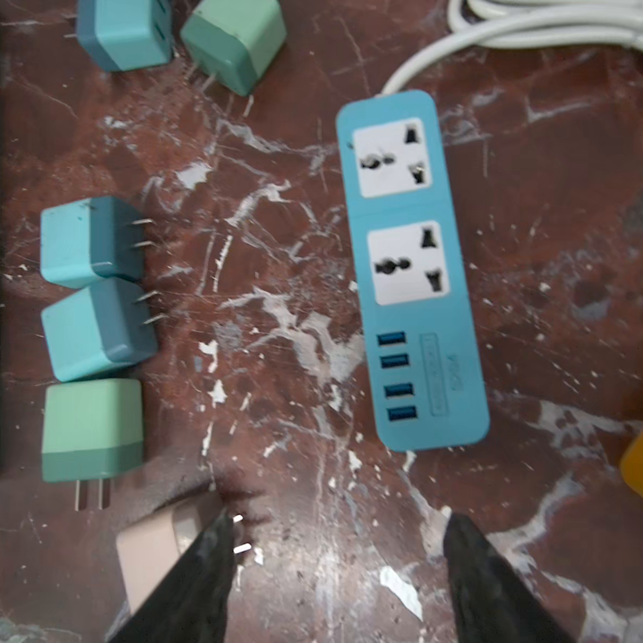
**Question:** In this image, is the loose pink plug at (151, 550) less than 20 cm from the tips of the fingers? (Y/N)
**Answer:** Y.

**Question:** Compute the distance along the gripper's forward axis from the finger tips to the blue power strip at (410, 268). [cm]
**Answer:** 10.0 cm.

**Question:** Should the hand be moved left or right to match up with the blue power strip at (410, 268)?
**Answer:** Right.

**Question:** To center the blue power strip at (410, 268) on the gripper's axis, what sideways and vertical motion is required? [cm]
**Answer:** 3.3 cm right; 3.4 cm up.

